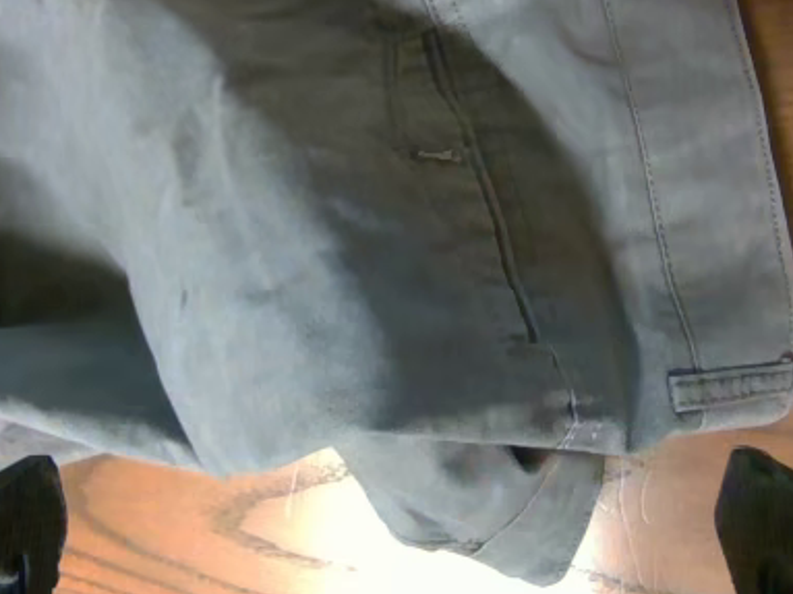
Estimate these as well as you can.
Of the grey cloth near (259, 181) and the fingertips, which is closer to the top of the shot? the grey cloth near (259, 181)
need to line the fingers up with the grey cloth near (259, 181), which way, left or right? left
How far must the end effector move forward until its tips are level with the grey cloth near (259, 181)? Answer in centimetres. 9.9
